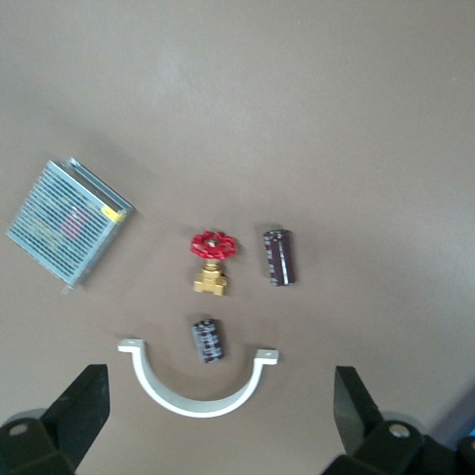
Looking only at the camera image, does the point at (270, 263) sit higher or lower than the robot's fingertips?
The point at (270, 263) is higher in the camera image.

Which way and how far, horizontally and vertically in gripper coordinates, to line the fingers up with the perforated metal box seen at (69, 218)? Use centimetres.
Go 19.8 cm left and 6.4 cm up.

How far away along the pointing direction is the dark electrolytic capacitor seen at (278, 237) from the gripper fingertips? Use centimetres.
27.4 cm along the approach axis.

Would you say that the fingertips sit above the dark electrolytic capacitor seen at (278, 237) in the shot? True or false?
False.

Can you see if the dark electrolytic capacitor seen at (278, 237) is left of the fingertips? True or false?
False.

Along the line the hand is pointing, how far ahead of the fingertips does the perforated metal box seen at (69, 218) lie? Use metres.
That'd be 0.293 m.

